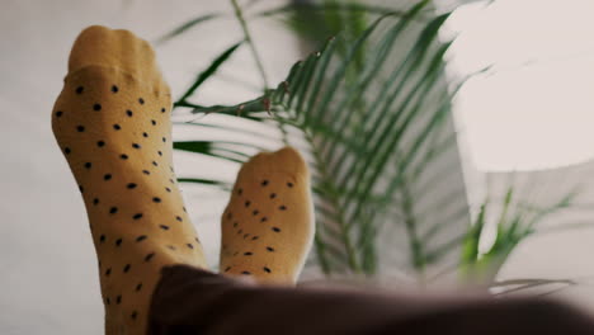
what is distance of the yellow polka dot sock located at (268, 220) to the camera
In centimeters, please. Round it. Around 108 centimeters.
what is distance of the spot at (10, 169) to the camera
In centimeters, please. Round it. Around 126 centimeters.
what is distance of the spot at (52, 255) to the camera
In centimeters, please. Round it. Around 130 centimeters.
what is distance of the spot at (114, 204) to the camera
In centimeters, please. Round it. Around 92 centimeters.
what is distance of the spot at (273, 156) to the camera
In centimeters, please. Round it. Around 114 centimeters.
